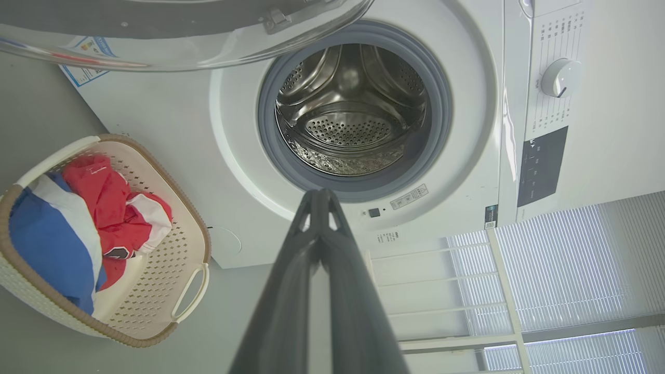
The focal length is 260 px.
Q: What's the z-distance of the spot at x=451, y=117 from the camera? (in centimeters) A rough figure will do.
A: roughly 44 cm
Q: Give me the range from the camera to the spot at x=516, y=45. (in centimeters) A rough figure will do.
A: roughly 37 cm
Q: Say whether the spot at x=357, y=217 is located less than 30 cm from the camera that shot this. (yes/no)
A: no
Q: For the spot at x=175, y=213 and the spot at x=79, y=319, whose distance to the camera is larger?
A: the spot at x=175, y=213
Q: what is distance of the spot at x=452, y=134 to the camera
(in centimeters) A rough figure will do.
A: roughly 46 cm
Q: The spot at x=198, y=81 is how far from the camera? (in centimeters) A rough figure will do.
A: roughly 42 cm
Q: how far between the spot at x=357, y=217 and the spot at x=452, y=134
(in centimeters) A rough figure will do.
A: roughly 26 cm
